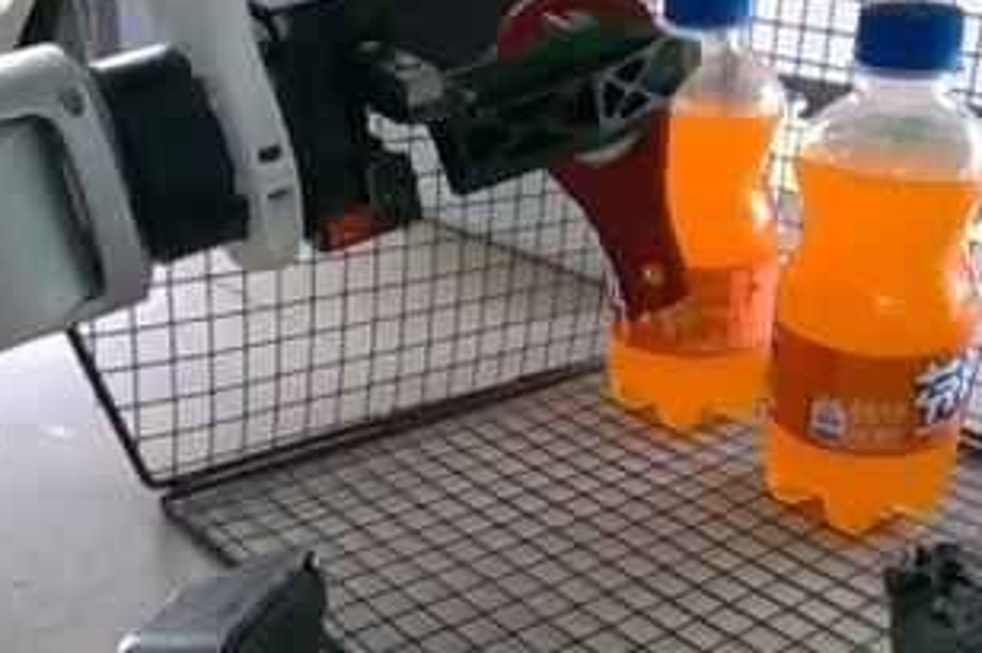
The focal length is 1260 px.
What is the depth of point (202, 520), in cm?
41.0
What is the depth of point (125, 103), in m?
0.27
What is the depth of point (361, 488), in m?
0.43
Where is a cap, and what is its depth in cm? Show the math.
Location: (903, 36)
Edges: (856, 36), (961, 36)
Apparent span = 961 − 856 = 105 px
Real span ≈ 2.9 cm
Depth = focal length × real span ÷ apparent span = 1260 × 2.9 ÷ 105 = 34.8 cm
